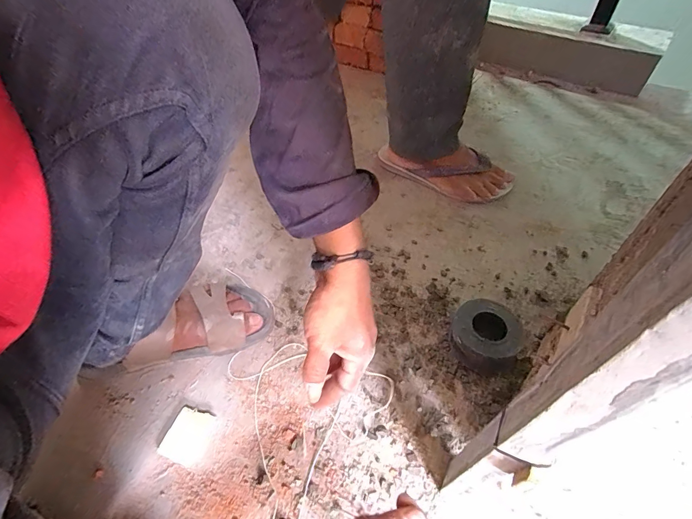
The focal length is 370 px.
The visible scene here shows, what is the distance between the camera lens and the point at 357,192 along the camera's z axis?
0.954 ft

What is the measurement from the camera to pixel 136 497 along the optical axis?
392mm

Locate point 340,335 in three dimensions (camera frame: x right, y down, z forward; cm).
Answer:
(-0.5, 6.2, 30.2)

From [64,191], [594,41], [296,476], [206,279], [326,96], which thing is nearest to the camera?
[64,191]

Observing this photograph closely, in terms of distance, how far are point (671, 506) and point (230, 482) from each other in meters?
0.379

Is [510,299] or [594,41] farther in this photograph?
[594,41]

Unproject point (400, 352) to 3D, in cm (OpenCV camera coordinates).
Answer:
(7.2, 12.2, 48.4)

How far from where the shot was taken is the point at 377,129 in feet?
2.814

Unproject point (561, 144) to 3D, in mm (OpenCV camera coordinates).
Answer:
(452, -242, 769)

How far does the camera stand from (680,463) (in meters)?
0.182

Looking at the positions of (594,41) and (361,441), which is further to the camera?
(594,41)

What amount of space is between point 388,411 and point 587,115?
80.6 centimetres

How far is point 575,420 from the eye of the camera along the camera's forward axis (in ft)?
0.498

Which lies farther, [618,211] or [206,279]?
[618,211]

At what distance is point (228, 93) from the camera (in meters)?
0.232

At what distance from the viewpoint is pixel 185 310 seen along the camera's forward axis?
474 millimetres

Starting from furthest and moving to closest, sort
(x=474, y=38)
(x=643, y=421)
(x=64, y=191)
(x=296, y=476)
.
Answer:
(x=474, y=38), (x=296, y=476), (x=64, y=191), (x=643, y=421)

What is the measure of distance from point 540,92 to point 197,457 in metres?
1.021

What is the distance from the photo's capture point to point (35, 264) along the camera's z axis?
19.1cm

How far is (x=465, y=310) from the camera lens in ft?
1.544

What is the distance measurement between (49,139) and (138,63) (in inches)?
2.54

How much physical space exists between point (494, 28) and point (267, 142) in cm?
95.5

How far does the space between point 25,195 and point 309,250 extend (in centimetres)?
42.6
